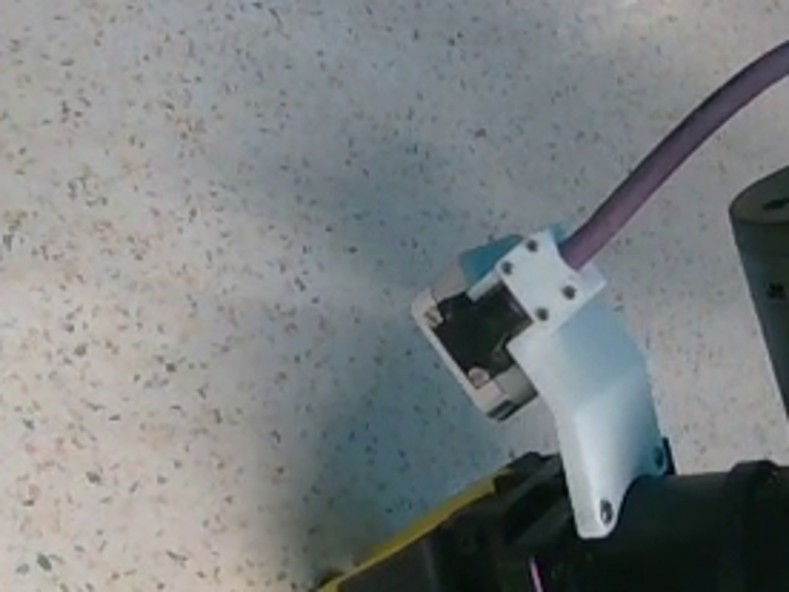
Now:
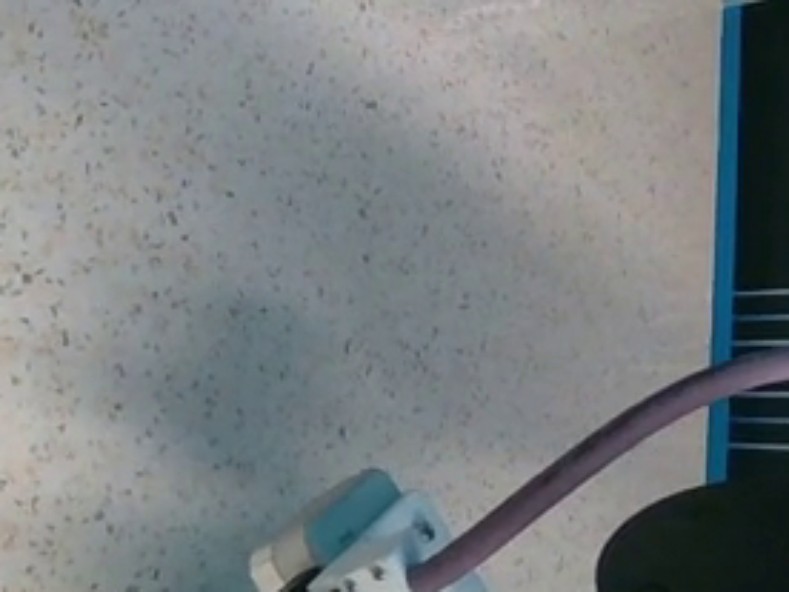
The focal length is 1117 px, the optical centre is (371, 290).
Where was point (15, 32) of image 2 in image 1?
[119, 148]
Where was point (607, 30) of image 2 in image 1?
out of view
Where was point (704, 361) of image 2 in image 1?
out of view
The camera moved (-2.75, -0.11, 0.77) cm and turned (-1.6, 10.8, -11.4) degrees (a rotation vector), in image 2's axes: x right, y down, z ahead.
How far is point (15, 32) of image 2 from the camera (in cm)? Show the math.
Same point in image 1: (119, 148)
Lens distortion: small
Corrected for the turn = (119, 148) rotated by (1.6, -10.8, 11.4) degrees = (-76, 35)
Disparity in x = -76 - 15 = -91 px
Pixels from centre = -76 - 371 = -447 px
Depth = (focal length * move right - pixels from centre * move ahead) / disparity = (1117 * (-2.75) - (-447) * 0.77) / (-91) = (-3071.75 - (-344.19)) / (-91) = -2727.56 / (-91) = 30.0 cm
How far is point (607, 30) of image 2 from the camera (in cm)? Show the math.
Same point in image 1: out of view, so can't triangulate
Depth ~ 63.2 cm
